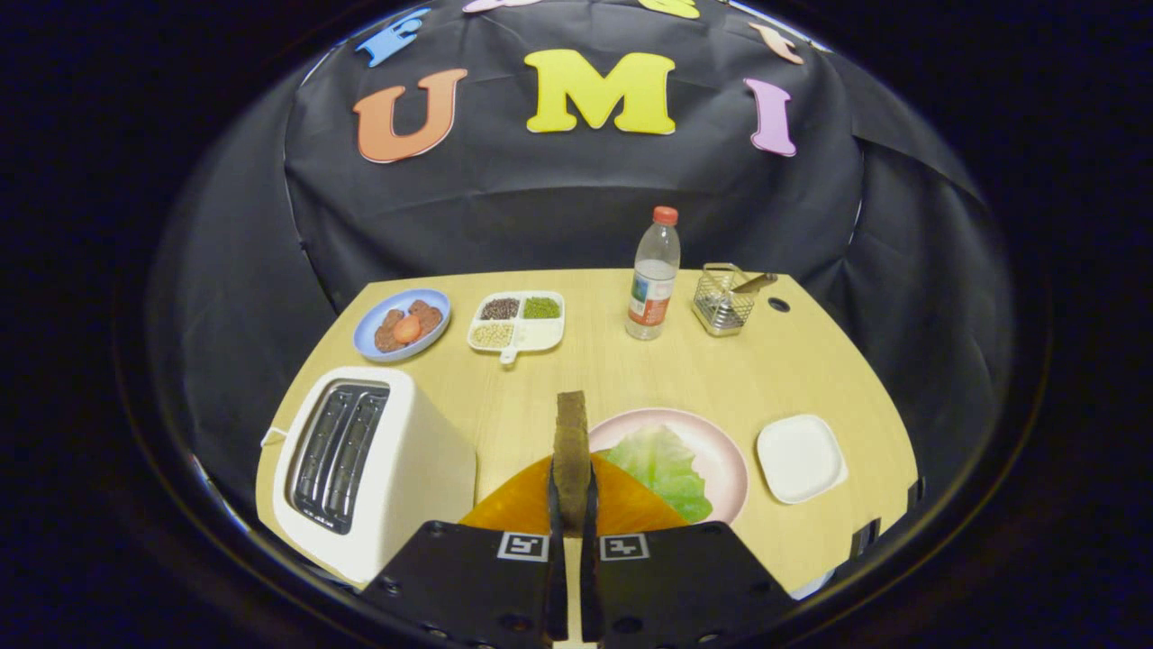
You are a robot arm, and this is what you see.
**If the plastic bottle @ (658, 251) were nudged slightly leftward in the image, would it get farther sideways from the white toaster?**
No.

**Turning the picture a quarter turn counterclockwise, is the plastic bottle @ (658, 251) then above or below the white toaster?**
Above.

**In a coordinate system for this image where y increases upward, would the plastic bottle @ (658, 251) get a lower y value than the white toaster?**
No.

